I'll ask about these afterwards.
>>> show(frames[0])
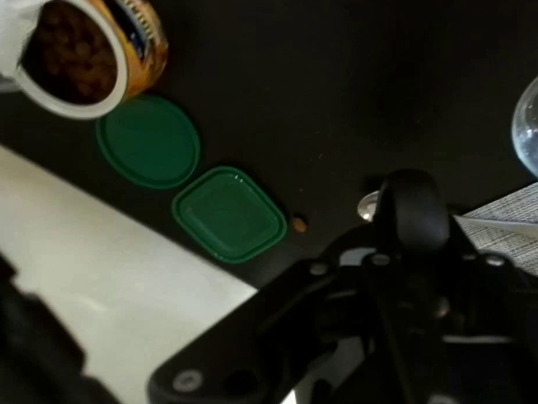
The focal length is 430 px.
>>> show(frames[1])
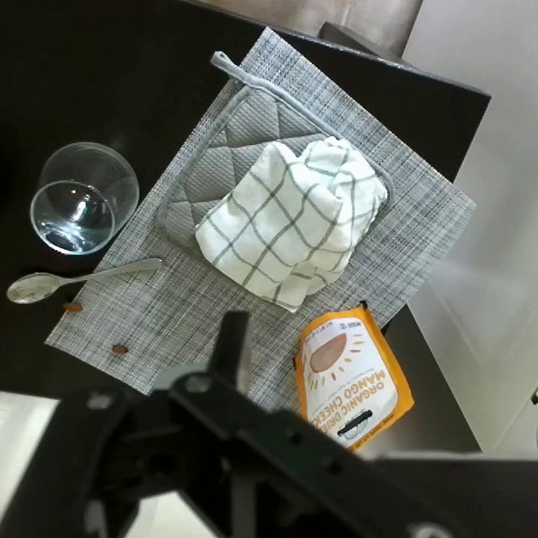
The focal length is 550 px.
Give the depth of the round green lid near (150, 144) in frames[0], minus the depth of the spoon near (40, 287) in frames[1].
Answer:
-243 mm.
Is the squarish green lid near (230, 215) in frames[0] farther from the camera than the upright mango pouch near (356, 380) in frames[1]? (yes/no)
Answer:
No.
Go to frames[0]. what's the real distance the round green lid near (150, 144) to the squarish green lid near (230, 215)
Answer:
About 91 mm.
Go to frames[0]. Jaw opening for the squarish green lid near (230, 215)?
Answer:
About 93 mm.
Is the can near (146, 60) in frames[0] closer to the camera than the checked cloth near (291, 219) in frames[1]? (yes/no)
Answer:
Yes.
